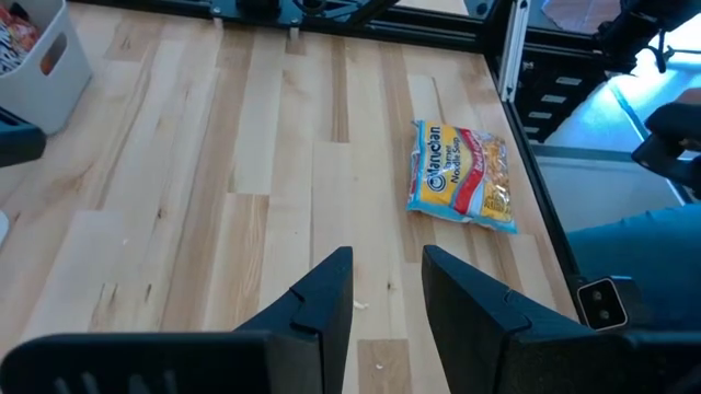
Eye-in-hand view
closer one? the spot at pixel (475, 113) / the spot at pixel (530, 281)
The spot at pixel (530, 281)
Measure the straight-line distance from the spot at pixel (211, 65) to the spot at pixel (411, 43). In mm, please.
305 mm
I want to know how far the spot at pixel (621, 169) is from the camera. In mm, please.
1711 mm
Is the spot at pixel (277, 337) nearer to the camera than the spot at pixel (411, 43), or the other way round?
The spot at pixel (277, 337)
